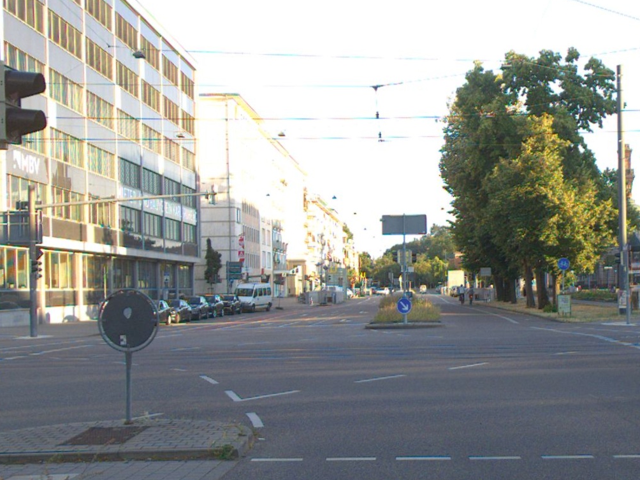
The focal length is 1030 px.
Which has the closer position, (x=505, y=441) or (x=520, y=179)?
(x=505, y=441)

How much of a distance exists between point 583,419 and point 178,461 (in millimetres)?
5229

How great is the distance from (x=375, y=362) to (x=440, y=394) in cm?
620

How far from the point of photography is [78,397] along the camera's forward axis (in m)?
16.3

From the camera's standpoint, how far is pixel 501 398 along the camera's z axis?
14636 mm

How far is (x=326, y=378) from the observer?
704 inches

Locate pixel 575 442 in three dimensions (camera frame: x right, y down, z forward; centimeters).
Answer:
(266, 202, 1047)

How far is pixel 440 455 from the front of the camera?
9834 mm

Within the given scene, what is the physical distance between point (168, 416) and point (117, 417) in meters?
0.68

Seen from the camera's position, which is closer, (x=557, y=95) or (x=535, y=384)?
(x=535, y=384)

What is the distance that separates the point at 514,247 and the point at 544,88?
11711mm

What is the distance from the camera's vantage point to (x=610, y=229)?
2351 inches

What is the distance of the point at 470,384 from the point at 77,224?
174ft

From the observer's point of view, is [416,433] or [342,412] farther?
[342,412]

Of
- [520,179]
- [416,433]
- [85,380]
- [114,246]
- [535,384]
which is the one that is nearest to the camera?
[416,433]

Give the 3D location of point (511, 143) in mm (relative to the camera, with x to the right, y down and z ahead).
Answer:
(12584, -6093, 67077)

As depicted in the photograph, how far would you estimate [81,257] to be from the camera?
68539mm

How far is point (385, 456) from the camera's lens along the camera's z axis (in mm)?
9788

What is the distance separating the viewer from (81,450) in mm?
9937

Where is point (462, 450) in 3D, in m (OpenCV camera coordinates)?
(1.41, 1.99, 10.06)

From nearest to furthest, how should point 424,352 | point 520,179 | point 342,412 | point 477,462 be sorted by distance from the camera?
1. point 477,462
2. point 342,412
3. point 424,352
4. point 520,179

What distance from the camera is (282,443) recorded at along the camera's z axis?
1067cm

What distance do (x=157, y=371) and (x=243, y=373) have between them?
203 cm
